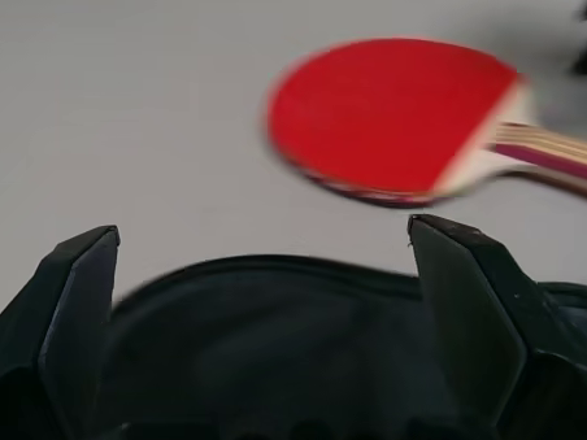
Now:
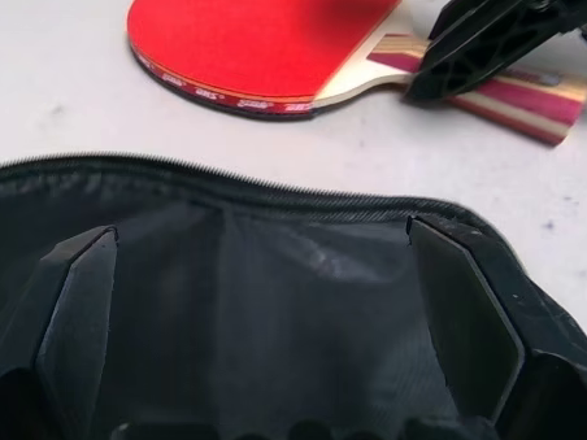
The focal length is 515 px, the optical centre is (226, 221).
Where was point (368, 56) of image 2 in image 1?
[481, 146]
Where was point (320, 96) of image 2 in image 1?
[438, 187]
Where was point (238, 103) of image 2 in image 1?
[369, 194]
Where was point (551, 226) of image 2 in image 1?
out of view
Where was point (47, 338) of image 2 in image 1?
on the gripper
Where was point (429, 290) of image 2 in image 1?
on the gripper
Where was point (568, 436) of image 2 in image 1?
on the gripper
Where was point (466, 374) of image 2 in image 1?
on the gripper
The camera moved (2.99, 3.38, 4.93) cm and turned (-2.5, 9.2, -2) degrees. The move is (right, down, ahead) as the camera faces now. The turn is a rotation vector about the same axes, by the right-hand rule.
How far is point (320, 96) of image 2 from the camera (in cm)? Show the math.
Match in image 1: (438, 187)
Lens distortion: small
Corrected for the turn = (438, 187) rotated by (2.5, -9.2, 2) degrees = (348, 172)
Disparity in y = 172 - 96 = 76 px
Pixels from centre = 172 - 221 = -49 px
Depth = (focal length * move down - pixels from centre * move ahead) / disparity = (515 * 3.38 - (-49) * 4.93) / 76 = (1740.7 - (-241.57)) / 76 = 1982.27 / 76 = 26.1 cm
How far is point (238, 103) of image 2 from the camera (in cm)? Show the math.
Match in image 1: (369, 194)
Lens distortion: small
Corrected for the turn = (369, 194) rotated by (2.5, -9.2, 2) degrees = (285, 176)
Disparity in y = 176 - 103 = 73 px
Pixels from centre = 176 - 221 = -45 px
Depth = (focal length * move down - pixels from centre * move ahead) / disparity = (515 * 3.38 - (-45) * 4.93) / 73 = (1740.7 - (-221.85)) / 73 = 1962.55 / 73 = 26.9 cm
